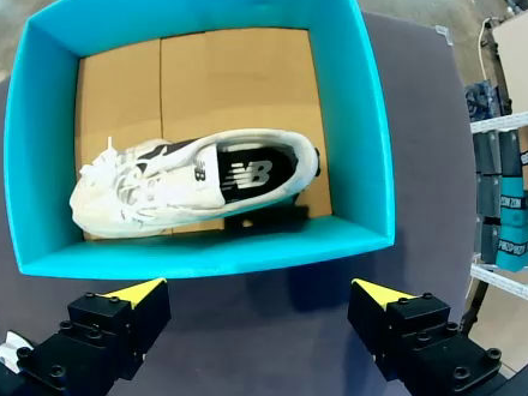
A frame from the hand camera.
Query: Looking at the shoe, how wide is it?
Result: About 70 millimetres
